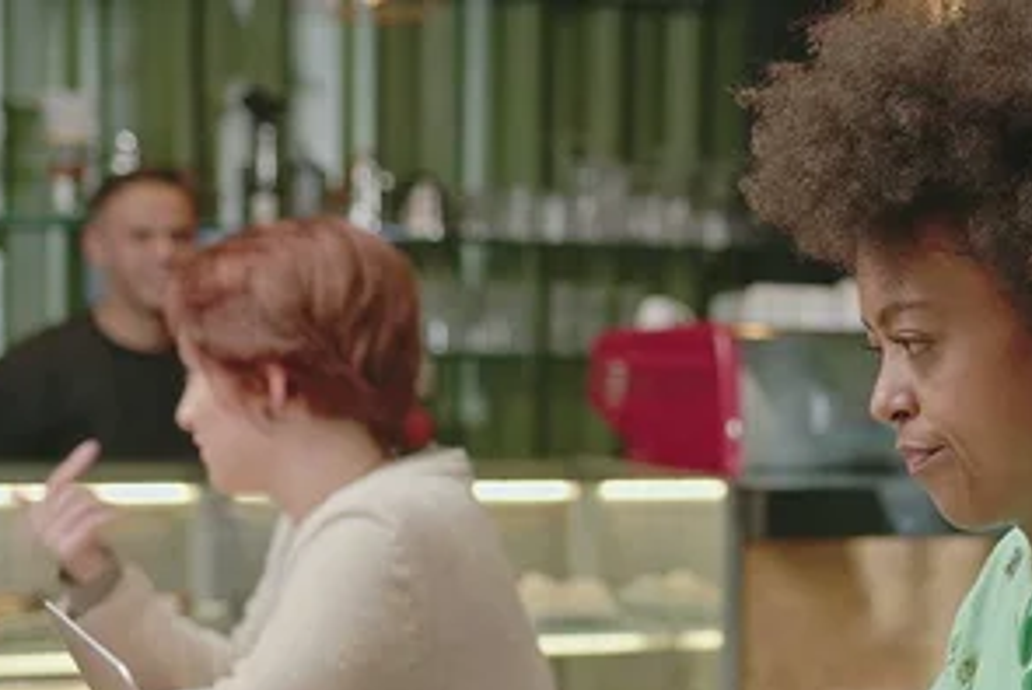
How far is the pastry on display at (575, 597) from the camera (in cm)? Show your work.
Edges: (521, 598), (615, 595)
Actual size ≈ 16.2 cm
Size in the image = √((615 − 521)² + (598 − 595)²) = 94 px
Focal length ≈ 2610 px
Depth = focal length × actual size / size in the image = 2610 × 16.2 / 94 = 449.8 cm
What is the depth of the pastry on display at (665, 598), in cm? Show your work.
Edges: (617, 592), (726, 597)
Actual size ≈ 19.2 cm
Size in the image = √((726 − 617)² + (597 − 592)²) = 109 px
Depth = focal length × actual size / size in the image = 2610 × 19.2 / 109 = 459.7 cm
